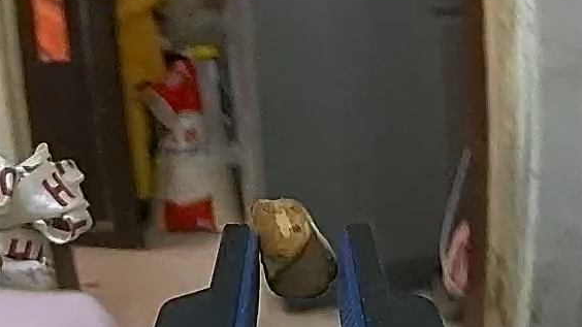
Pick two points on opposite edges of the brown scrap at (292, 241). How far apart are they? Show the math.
Real size ≈ 2.1 cm
Edges: (280, 198), (309, 301)
Size in the image = √((309 − 280)² + (301 − 198)²) = 107 px
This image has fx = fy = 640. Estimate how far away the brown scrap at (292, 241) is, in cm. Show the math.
Distance from the camera = focal length × real size ÷ size in the image = 640 × 2.1 ÷ 107 = 12.6 cm
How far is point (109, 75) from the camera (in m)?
1.595
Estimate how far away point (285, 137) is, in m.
1.194
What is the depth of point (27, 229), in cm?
17.7
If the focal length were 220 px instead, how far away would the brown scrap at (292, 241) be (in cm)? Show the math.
Distance from the camera = focal length × real size ÷ size in the image = 220 × 2.1 ÷ 107 = 4.3 cm
